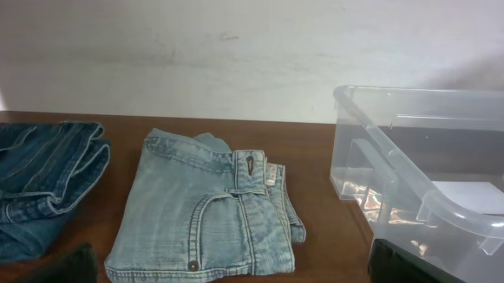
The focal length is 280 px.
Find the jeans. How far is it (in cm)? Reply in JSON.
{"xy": [212, 225], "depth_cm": 28.4}
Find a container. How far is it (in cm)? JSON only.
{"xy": [426, 217], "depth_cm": 22.3}
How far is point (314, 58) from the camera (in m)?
0.56
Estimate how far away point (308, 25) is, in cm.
53.4
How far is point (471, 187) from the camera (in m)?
0.42
